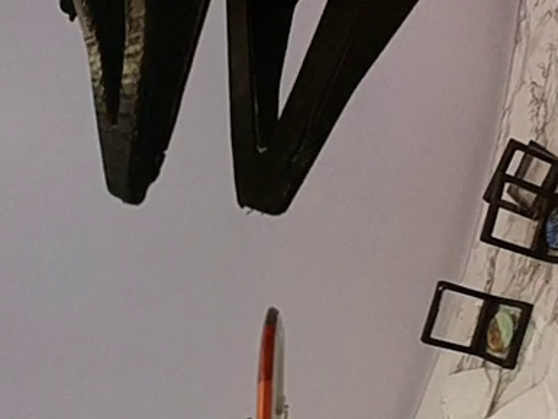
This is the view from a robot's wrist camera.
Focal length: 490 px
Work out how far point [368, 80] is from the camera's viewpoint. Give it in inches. Somewhere near 24.9 in.
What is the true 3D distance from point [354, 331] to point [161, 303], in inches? roughly 10.0 in
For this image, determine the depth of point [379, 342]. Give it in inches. Estimated at 24.9 in.
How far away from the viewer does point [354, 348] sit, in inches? 24.8 in or so.
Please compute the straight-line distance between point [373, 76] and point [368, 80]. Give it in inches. ~0.4 in
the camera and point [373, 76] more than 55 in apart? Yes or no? No
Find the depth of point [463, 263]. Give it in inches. I'd say 25.3 in.
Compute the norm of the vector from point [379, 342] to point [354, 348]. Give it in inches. Just about 1.4 in.
